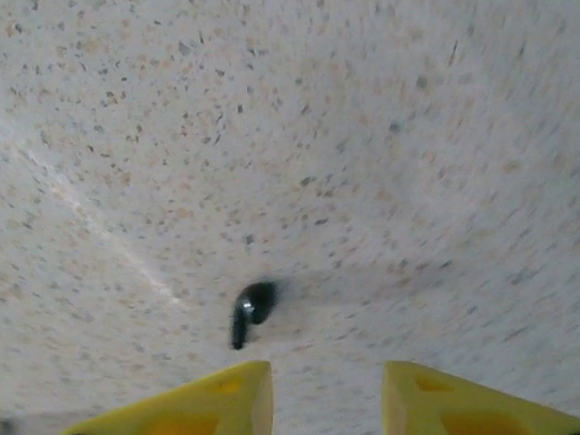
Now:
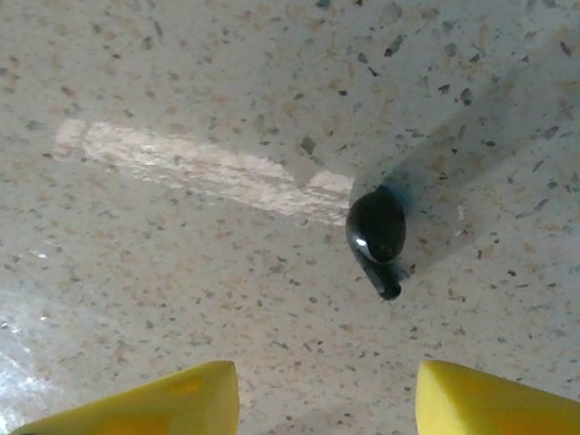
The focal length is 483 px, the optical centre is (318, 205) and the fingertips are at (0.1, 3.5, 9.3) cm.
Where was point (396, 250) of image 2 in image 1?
[263, 319]
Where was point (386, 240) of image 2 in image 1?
[263, 310]
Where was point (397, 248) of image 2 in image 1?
[264, 319]
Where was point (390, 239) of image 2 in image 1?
[265, 311]
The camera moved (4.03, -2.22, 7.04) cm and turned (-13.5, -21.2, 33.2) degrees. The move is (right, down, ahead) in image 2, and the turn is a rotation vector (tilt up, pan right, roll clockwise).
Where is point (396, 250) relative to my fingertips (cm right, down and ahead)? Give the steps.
Same point in image 1: (263, 319)
Lens distortion: small
Without the rotation = (263, 319) rotated by (13.5, 21.2, -33.2) degrees = (475, 170)
Shift in y = 170 - 250 = -80 px
Pixels from centre = 170 - 205 = -35 px
Depth = (focal length × move down - pixels from centre × move ahead) / shift = (483 × (-2.22) - (-35) × 7.04) / (-80) = (-1072.26 - (-246.4)) / (-80) = -825.86 / (-80) = 10.3 cm
Right of the camera = (x - centre x) × depth / focal length = (396 - 318) × 10.3 / 483 = 1.7 cm
Down from the camera = (y - centre y) × depth / focal length = (250 - 205) × 10.3 / 483 = 1.0 cm
From the fingertips = (right, down, depth) - fingertips = (1.7, 1.0, 10.3) - (0.1, 3.5, 9.3) = (1.6, -2.5, 1.0) cm
Between the fingers? no
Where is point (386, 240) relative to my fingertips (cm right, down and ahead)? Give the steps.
Same point in image 1: (263, 310)
Lens distortion: small
Without the rotation = (263, 310) rotated by (13.5, 21.2, -33.2) degrees = (471, 163)
Shift in x = 471 - 386 = 85 px
Pixels from centre = 471 - 318 = 153 px
Depth = (focal length × move right - pixels from centre × move ahead) / shift = (483 × 4.03 - 153 × 7.04) / 85 = (1946.49 - 1077.12) / 85 = 869.37 / 85 = 10.2 cm
Right of the camera = (x - centre x) × depth / focal length = (386 - 318) × 10.2 / 483 = 1.4 cm
Down from the camera = (y - centre y) × depth / focal length = (240 - 205) × 10.2 / 483 = 0.7 cm
From the fingertips = (right, down, depth) - fingertips = (1.4, 0.7, 10.2) - (0.1, 3.5, 9.3) = (1.3, -2.8, 0.9) cm
Between the fingers? no
